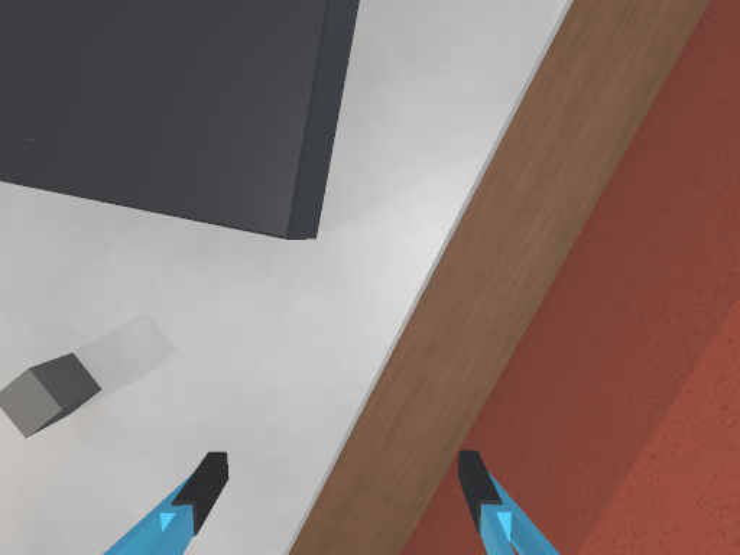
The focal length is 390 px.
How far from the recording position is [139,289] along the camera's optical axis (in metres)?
0.16

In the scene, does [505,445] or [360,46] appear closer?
[360,46]

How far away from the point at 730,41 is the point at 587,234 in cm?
33.6

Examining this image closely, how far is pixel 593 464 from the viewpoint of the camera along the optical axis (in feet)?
1.45

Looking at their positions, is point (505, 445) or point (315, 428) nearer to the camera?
point (315, 428)

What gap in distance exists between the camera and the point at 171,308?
6.27 inches

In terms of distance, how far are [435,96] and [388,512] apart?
91.3cm

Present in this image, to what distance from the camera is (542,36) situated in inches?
5.46

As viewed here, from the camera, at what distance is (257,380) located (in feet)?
0.53

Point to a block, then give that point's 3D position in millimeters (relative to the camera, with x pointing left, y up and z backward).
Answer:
(46, 393), at (121, -43, -145)

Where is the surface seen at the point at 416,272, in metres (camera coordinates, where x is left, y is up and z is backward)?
(-0.018, 0.002, -0.151)

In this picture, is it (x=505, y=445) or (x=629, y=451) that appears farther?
(x=505, y=445)

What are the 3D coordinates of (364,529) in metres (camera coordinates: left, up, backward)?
(0.011, -0.555, -0.857)

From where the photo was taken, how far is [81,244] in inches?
6.27

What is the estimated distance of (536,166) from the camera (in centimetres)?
75.2

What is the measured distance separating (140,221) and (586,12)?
87.9 cm

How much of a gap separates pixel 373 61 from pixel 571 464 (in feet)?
1.69

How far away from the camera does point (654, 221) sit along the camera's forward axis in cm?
54.9
